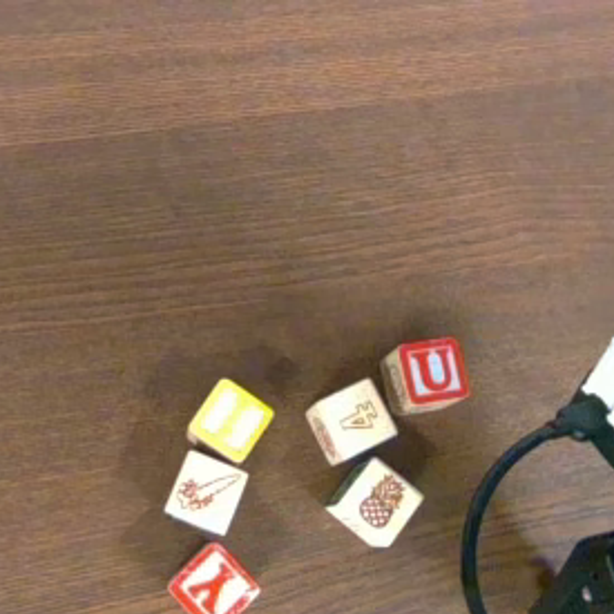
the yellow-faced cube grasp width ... 3 cm
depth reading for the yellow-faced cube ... 34 cm
